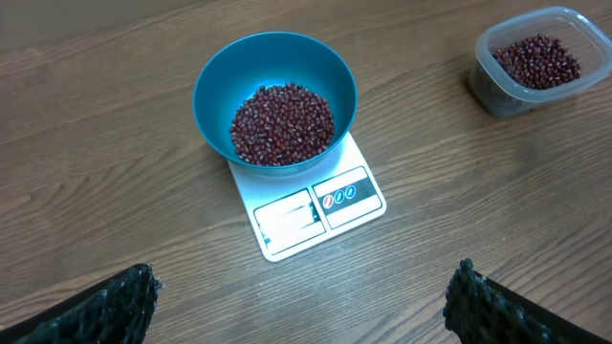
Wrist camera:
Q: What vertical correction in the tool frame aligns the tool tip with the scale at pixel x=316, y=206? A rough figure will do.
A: Move 12cm down.
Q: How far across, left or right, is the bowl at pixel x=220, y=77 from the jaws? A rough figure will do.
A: My estimate is 10cm left.
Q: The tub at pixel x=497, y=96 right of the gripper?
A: yes
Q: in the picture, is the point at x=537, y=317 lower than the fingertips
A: Yes.
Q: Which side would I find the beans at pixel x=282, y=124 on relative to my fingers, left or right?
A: Hmm, left.
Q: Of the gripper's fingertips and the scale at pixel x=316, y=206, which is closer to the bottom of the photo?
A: The gripper's fingertips are nearer the bottom of the photo than the scale at pixel x=316, y=206.
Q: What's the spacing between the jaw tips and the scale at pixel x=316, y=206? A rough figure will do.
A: It measures 26cm.
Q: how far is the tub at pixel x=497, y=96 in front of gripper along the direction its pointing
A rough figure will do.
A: 32cm.
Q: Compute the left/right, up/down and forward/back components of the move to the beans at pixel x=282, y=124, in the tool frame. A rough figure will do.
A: Move the gripper 3cm left, 4cm down and 28cm forward.
